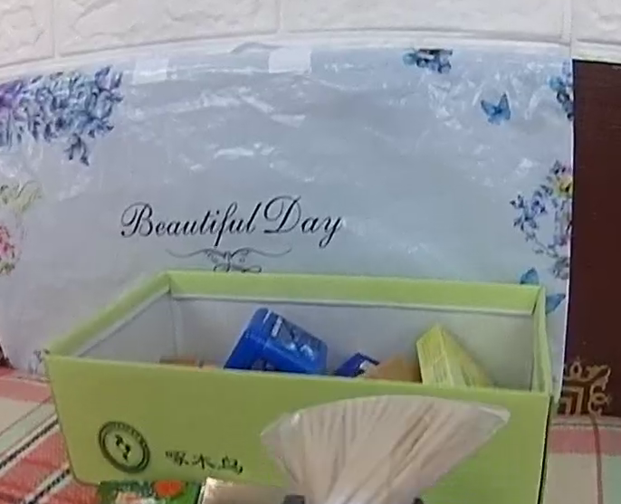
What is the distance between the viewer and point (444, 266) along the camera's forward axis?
0.445m

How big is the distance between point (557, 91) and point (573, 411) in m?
0.223

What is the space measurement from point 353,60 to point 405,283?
6.07 inches

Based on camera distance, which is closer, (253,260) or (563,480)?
(563,480)

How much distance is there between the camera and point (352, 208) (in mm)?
455

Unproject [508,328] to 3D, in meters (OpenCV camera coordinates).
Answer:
(0.132, 0.050, 0.436)

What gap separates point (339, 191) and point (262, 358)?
12.4 cm

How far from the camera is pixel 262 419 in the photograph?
0.327 meters

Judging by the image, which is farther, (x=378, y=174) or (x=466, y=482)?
(x=378, y=174)

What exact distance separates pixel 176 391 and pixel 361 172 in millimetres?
195

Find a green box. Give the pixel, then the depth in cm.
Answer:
[227, 410], 33.2 cm

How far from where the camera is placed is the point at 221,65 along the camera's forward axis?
18.10 inches

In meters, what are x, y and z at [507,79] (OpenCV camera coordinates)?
(0.123, -0.113, 0.408)

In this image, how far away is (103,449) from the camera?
36.7cm

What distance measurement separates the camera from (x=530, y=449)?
0.954ft

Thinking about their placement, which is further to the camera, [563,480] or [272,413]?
[563,480]

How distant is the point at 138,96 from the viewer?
47.9cm

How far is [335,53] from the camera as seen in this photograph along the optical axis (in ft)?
1.440
